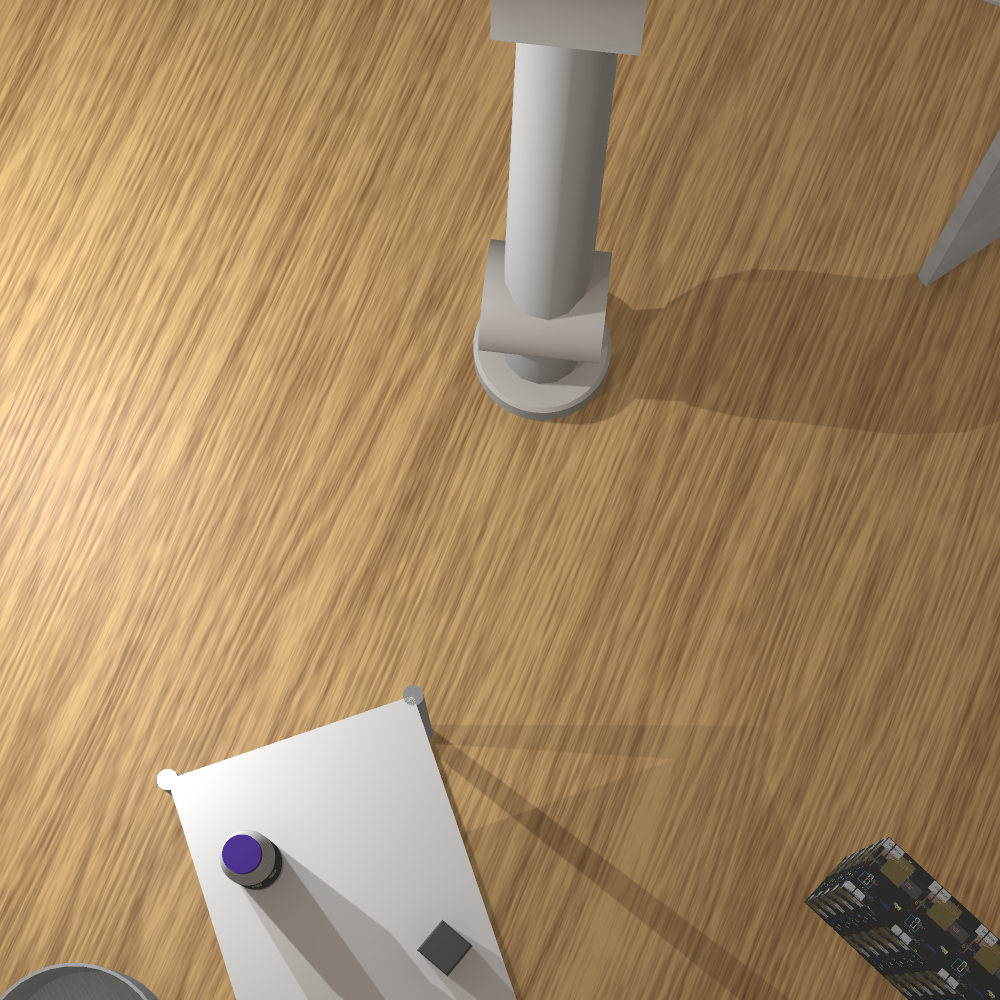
The true width of the cube at (444, 948) is 0.03 meters.
From the cube at (444, 948) to the bottle at (251, 860) it is 0.18 meters.
